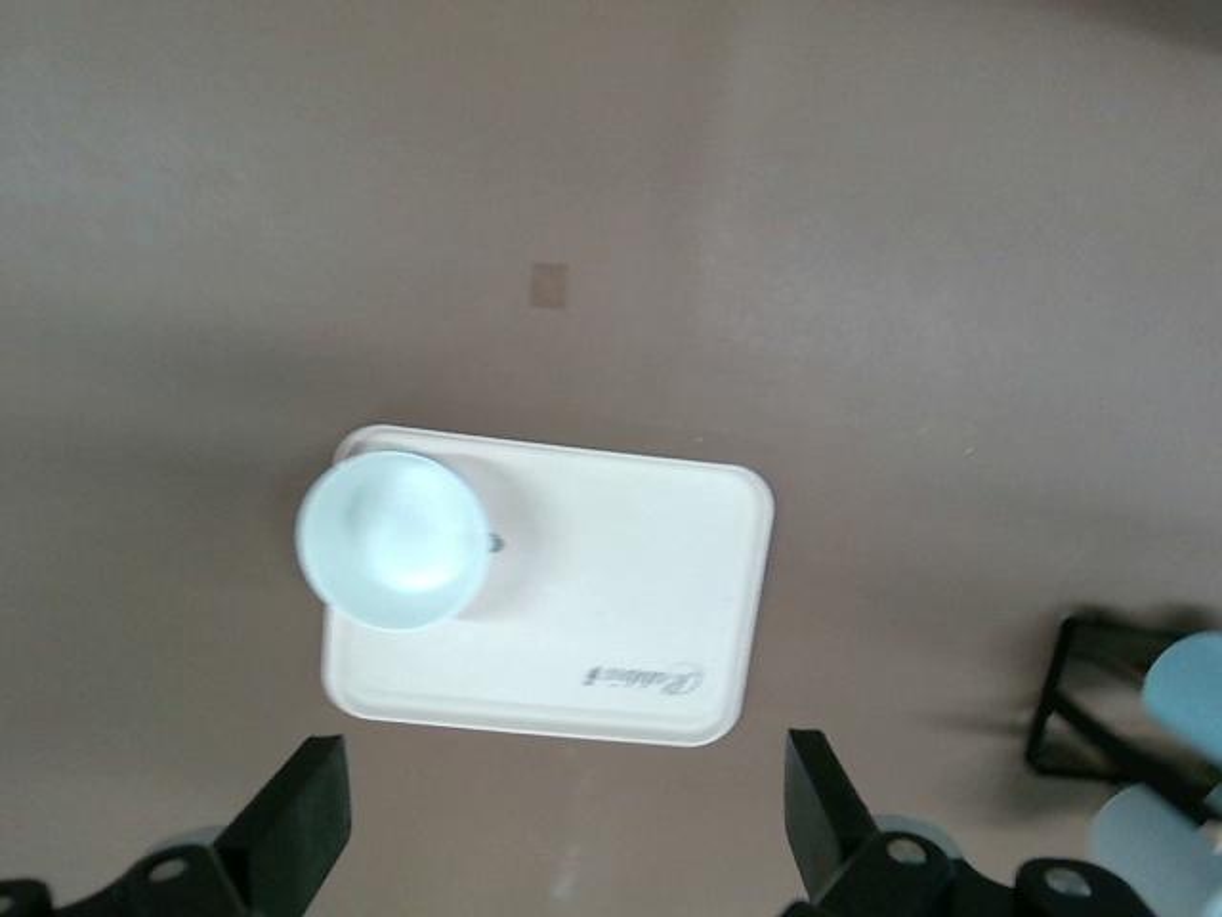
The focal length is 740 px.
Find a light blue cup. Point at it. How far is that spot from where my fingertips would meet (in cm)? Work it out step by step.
Where the fingertips would meet: at (570, 746), depth: about 16.4 cm
Light blue cup: at (396, 539), depth: about 51.0 cm
Ahead = object depth - fingertip depth = 51.0 - 16.4 = 34.6 cm
Right of the fingertips: about -14.2 cm
Down from the fingertips: about -1.2 cm
Distance = sqrt(ahead^2 + right^2 + down^2) = sqrt(34.6^2 + (-14.2)^2 + (-1.2)^2) = 37.4 cm
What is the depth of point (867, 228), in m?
0.504
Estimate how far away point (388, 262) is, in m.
0.490
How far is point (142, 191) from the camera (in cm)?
47.3
